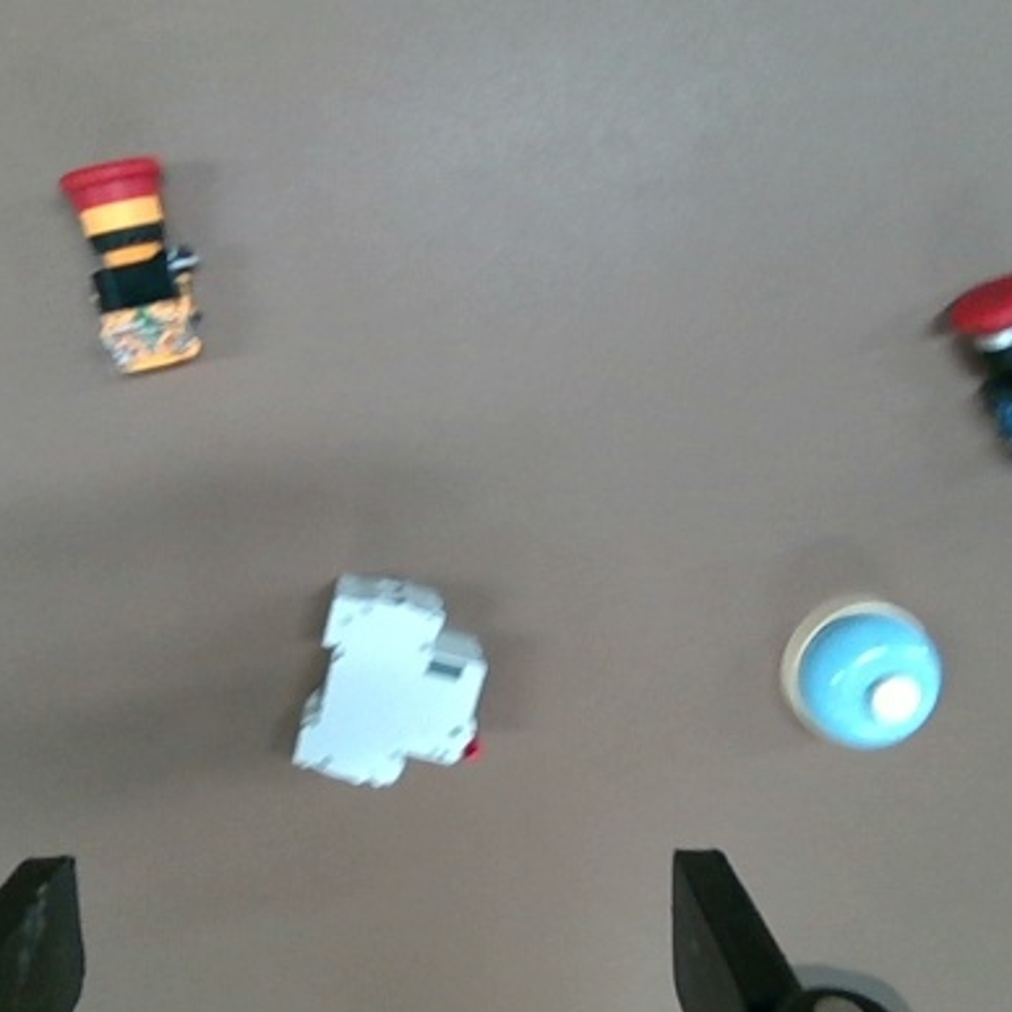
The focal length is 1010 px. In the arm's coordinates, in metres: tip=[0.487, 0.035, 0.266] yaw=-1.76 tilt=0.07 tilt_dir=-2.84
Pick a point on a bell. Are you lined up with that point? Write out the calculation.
Bell: at (862, 676)
Spot straight below the gripper: (386, 529)
Error right in the image ≈ 0.197 m
Error up in the image ≈ -0.061 m
Image right, in the arm's axes = (cos(yaw), sin(yaw)) = (cos(-1.76), sin(-1.76)) = (-0.188, -0.982)
Image up, in the arm's axes = (-sin(yaw), cos(yaw)) = (0.982, -0.188)
Move = error right × image right + error up × image up = 0.197 × (-0.188, -0.982) + (-0.061) × (0.982, -0.188) = (-0.097, -0.182) m
New position = tip + move = (0.487, 0.035) + (-0.097, -0.182) = (0.390, -0.147) m
Length of the move = √((-0.097)² + (-0.182)²) = 0.206 m
Lined up (within 0.02 m)? 0.206 ≥ 0.02, so no
